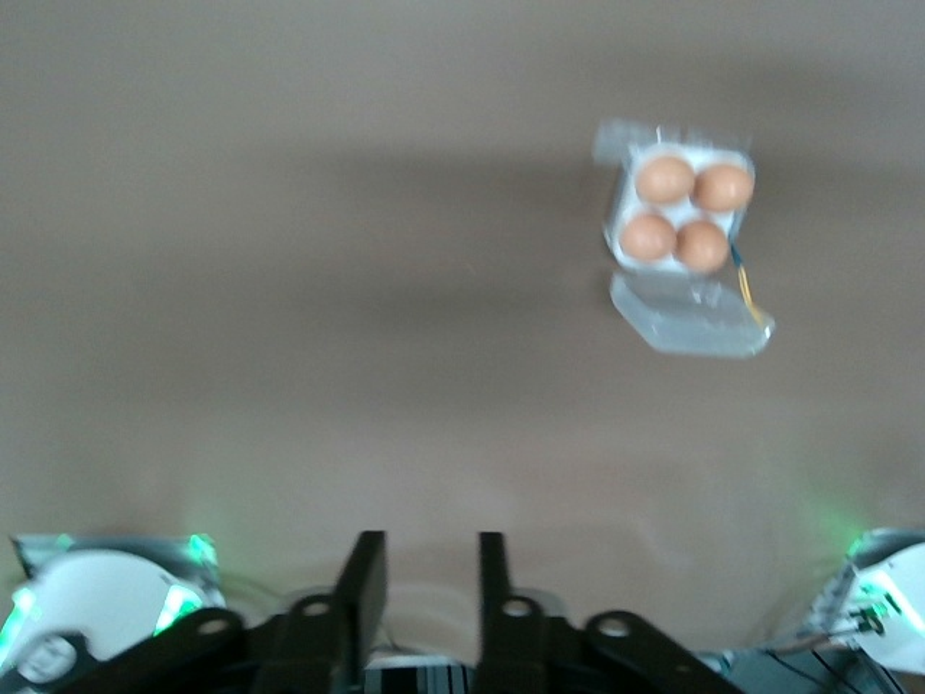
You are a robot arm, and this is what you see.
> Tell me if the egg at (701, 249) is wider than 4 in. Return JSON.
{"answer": false}
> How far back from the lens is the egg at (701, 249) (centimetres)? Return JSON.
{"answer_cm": 45.2}
